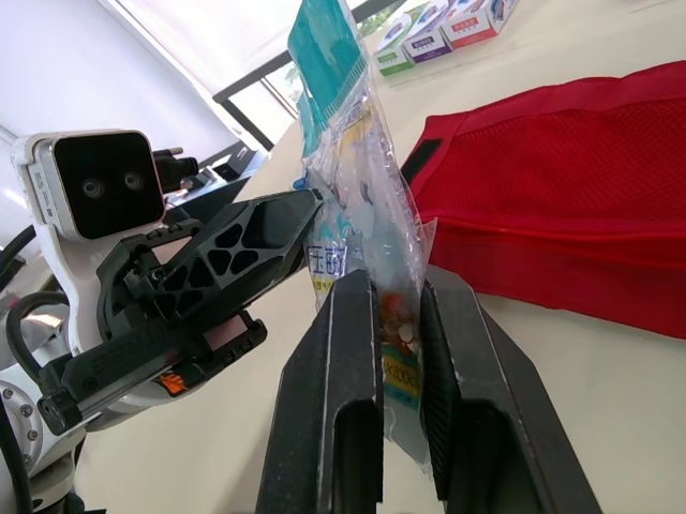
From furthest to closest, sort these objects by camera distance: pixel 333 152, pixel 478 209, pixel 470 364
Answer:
1. pixel 478 209
2. pixel 333 152
3. pixel 470 364

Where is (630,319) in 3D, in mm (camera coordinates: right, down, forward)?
(134, 29, 194)

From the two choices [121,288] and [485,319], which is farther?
[121,288]

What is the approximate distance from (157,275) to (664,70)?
314mm

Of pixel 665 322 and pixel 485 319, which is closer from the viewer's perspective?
pixel 485 319

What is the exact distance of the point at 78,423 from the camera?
13.4cm

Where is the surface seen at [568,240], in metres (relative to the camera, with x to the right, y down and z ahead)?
(0.124, -0.010, 0.231)

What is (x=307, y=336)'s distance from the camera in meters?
0.07

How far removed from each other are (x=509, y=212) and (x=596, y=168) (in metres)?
0.06

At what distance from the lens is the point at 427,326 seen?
7.3 centimetres

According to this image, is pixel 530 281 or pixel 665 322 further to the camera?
pixel 530 281

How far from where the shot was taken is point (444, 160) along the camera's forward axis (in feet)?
1.16

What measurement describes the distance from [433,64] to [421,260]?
478 mm

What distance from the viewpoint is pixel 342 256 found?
4.27 inches

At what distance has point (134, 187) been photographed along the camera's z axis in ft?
0.60

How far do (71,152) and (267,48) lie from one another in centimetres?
102.4

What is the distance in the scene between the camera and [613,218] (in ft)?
0.73

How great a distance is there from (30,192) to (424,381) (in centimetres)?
17.4

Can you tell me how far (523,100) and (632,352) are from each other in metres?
0.21

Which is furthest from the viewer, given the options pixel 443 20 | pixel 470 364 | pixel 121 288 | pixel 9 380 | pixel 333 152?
pixel 443 20

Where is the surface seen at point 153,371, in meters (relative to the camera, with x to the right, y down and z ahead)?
(-0.070, 0.041, 0.151)

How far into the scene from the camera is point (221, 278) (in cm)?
14.2

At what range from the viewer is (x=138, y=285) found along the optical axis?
0.16 meters
